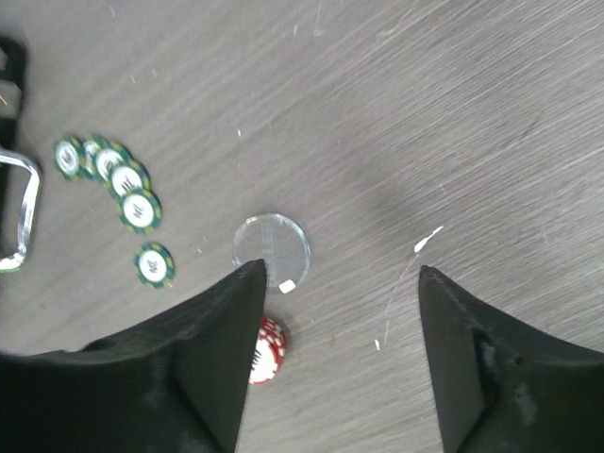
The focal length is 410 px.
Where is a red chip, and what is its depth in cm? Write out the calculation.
Location: (271, 342)
Endpoints: (263, 383), (276, 323)
Span in the image = √((276 − 263)² + (383 − 323)²) = 61 px
Physical span ≈ 4.5 cm
Distance from the camera = focal length × physical span ÷ span in the image = 410 × 4.5 ÷ 61 = 30.2 cm
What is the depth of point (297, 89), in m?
0.301
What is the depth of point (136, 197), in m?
0.343
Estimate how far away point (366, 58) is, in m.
0.285
